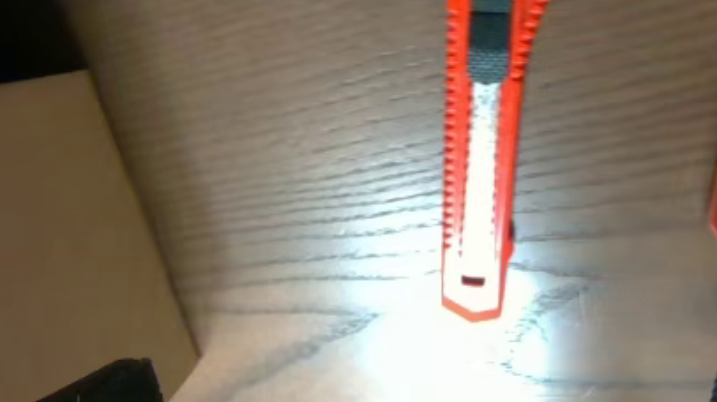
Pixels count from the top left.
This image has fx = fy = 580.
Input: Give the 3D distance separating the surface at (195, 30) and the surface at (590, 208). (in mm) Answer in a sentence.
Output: The segment joining the surface at (195, 30) and the surface at (590, 208) has a length of 156 mm.
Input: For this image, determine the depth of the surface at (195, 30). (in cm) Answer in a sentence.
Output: The surface at (195, 30) is at a depth of 21.3 cm.
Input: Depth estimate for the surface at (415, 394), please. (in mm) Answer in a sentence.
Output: The range from the camera to the surface at (415, 394) is 247 mm.
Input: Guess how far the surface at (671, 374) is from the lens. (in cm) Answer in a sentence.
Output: Looking through the camera, the surface at (671, 374) is about 21.4 cm away.
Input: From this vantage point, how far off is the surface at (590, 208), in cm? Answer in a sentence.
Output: The depth of the surface at (590, 208) is 19.9 cm.
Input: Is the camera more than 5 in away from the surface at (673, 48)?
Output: Yes
